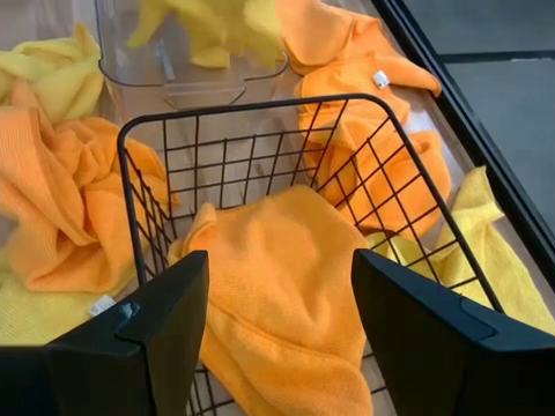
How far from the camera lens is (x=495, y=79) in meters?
1.963

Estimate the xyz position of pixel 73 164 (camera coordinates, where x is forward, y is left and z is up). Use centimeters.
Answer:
(30.3, 17.0, 3.6)

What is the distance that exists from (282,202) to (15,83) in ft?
0.934

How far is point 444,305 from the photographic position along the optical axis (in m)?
0.074

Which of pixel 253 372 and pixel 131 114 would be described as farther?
pixel 131 114

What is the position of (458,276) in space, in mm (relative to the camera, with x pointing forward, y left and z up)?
(366, -170, -65)

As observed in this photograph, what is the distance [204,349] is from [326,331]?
0.101 metres

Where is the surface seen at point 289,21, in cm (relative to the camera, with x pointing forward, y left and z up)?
(50.8, -1.6, 25.2)

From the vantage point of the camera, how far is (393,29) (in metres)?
0.573

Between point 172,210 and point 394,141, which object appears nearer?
point 172,210

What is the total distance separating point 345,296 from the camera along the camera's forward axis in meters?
0.323

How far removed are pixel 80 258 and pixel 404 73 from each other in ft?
1.466

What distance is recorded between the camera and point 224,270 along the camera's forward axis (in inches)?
11.55

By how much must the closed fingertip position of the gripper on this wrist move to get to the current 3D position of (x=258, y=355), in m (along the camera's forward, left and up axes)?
(0.182, 0.019, -0.096)

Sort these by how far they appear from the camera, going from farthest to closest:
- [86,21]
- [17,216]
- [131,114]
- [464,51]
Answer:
[464,51], [86,21], [131,114], [17,216]

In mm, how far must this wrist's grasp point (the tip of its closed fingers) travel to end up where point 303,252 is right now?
236

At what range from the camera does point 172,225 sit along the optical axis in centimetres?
35.6

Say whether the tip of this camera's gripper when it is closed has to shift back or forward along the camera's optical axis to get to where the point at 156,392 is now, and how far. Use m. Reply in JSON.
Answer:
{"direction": "back", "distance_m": 0.046}

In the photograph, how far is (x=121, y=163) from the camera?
0.789ft

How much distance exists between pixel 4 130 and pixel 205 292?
0.854ft

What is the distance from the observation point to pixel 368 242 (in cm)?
37.0

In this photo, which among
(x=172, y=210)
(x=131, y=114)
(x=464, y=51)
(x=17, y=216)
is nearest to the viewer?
(x=17, y=216)

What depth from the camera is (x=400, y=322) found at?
83mm

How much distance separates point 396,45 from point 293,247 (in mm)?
387

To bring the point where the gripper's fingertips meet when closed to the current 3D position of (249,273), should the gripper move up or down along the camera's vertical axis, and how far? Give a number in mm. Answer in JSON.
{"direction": "down", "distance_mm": 35}

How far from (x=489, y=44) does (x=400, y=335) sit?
247.1 centimetres

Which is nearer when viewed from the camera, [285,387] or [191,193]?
[285,387]
